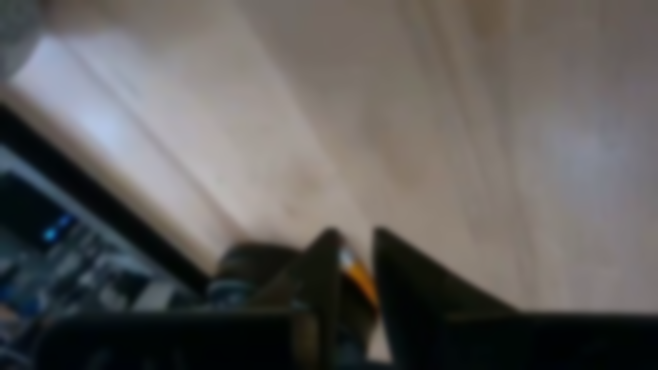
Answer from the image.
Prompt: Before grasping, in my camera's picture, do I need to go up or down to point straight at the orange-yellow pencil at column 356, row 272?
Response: down

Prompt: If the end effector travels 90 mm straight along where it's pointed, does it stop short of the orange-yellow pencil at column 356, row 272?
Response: No.

